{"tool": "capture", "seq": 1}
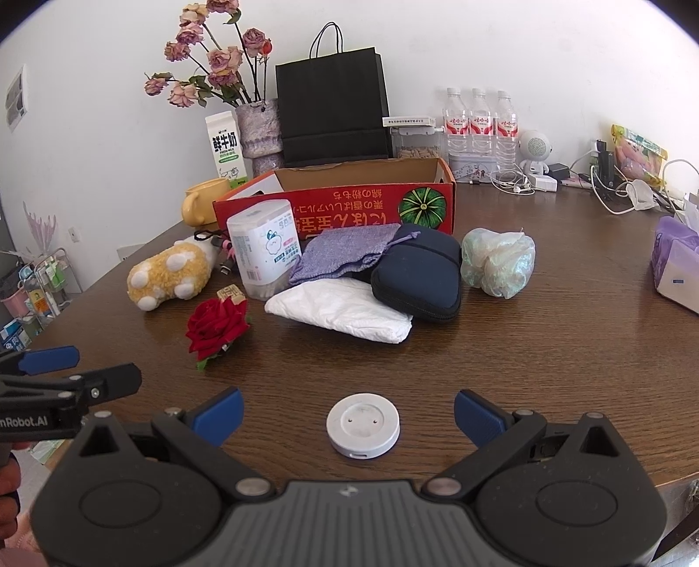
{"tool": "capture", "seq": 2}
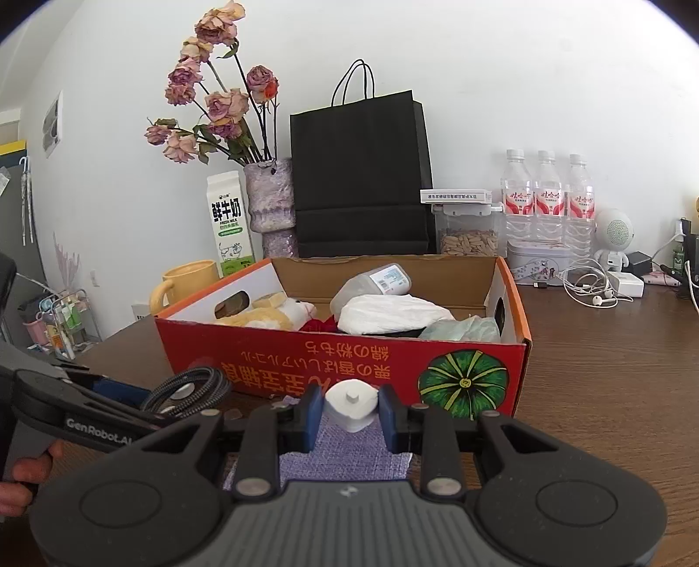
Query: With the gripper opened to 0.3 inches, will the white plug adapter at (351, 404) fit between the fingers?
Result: no
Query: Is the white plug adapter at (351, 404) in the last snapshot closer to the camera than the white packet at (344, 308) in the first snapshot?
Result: yes
